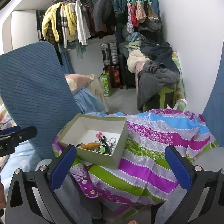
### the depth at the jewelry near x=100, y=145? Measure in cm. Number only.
43.9

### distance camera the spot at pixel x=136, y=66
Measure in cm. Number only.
118.1

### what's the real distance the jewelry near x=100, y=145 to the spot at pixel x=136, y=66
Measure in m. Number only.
1.079

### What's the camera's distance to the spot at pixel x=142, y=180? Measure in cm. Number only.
28.5

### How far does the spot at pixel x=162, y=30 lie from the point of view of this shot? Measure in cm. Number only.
113.2

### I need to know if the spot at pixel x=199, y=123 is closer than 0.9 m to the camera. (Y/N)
Y

